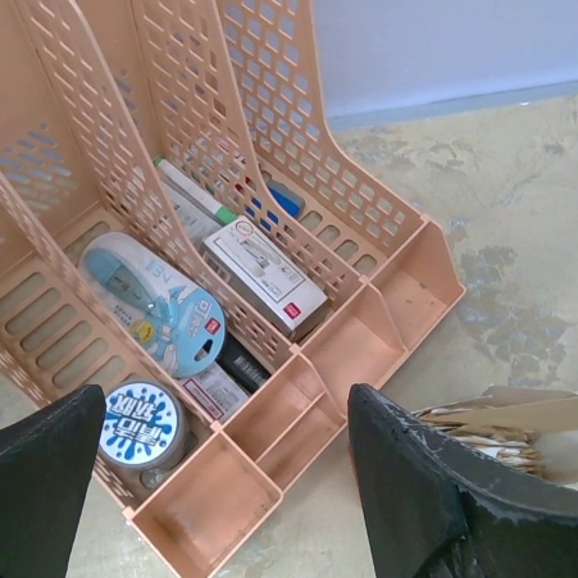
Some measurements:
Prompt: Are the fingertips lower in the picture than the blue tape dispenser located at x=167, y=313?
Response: Yes.

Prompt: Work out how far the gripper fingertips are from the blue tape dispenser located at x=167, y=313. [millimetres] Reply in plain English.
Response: The gap between the jaw tips and the blue tape dispenser located at x=167, y=313 is about 300 mm.

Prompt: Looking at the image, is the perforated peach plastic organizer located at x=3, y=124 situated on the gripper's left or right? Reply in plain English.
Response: Relative to the gripper, the perforated peach plastic organizer located at x=3, y=124 is on the left.

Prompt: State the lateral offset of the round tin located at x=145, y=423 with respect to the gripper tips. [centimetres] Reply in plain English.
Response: The side-to-side move that centers the gripper on the round tin located at x=145, y=423 is 6.8 cm left.

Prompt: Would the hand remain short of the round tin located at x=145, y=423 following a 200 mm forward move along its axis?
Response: No

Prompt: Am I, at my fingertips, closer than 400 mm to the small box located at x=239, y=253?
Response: Yes

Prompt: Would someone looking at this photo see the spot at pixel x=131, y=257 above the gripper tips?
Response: Yes.

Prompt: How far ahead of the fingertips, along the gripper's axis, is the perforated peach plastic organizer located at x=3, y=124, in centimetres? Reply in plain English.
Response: The approach-axis offset between the TCP and the perforated peach plastic organizer located at x=3, y=124 is 25.4 cm.

